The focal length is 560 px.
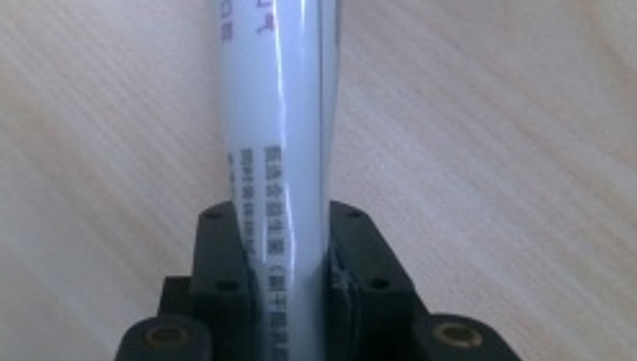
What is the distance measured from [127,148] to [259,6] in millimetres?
70

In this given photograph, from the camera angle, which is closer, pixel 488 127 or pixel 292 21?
pixel 292 21

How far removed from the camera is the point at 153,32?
0.454 ft

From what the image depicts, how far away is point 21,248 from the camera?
0.429 feet

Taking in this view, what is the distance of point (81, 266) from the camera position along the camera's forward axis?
0.437 feet

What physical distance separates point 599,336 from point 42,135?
15.0cm

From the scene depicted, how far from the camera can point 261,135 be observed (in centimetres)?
8.3

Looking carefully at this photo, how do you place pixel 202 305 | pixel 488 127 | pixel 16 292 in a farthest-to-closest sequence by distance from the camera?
pixel 488 127 → pixel 16 292 → pixel 202 305

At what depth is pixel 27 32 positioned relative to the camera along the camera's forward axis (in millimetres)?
134

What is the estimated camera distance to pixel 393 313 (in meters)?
0.077

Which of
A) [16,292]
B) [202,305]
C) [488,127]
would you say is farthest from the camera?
[488,127]

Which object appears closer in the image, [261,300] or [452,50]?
[261,300]

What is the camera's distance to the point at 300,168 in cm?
8.4

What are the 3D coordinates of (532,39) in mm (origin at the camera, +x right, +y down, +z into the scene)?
(52, -35, 152)

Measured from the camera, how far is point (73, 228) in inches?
5.25

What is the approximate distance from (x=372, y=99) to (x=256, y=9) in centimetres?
6.9

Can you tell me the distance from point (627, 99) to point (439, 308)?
0.071m

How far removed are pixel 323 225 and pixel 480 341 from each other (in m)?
0.027

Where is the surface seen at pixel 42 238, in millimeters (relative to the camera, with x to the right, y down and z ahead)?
(-69, 14, 132)

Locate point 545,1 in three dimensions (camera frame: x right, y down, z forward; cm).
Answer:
(5.5, -4.4, 15.3)

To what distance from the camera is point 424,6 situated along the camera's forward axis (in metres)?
0.149

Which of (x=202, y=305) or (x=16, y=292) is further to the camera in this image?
(x=16, y=292)

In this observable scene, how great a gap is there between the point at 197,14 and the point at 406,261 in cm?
8.1
